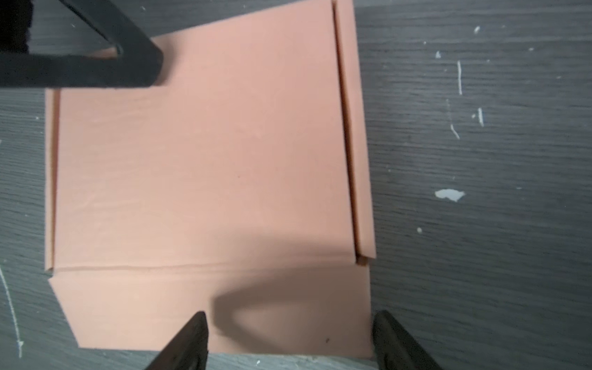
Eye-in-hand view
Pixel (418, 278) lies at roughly 12cm from the camera.
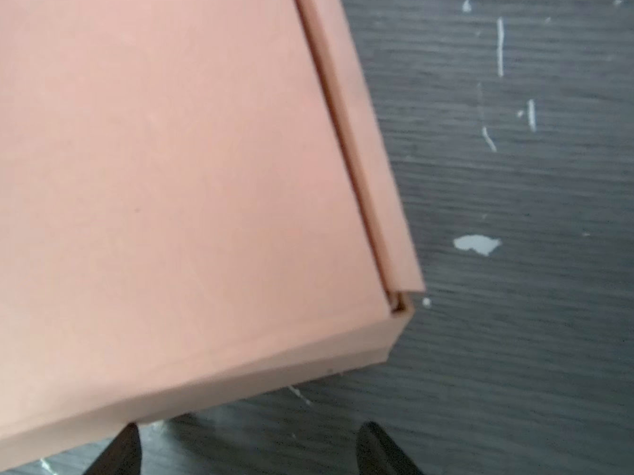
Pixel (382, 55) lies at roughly 11cm from the camera.
